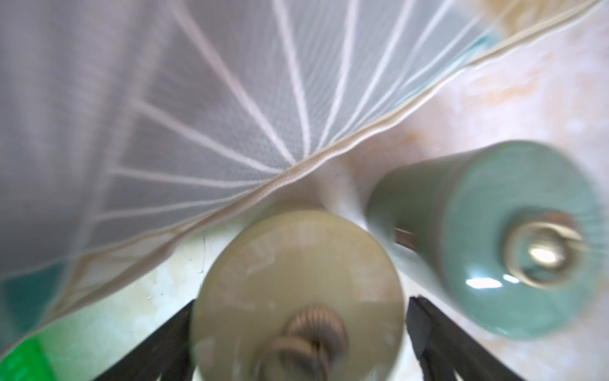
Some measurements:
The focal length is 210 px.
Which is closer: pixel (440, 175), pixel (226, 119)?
pixel (226, 119)
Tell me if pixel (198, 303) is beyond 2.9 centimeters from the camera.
Yes.
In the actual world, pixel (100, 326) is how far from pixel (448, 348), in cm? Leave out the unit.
20.8
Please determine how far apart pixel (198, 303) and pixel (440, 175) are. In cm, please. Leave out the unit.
10.9
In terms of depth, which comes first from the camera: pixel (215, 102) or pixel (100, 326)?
pixel (215, 102)
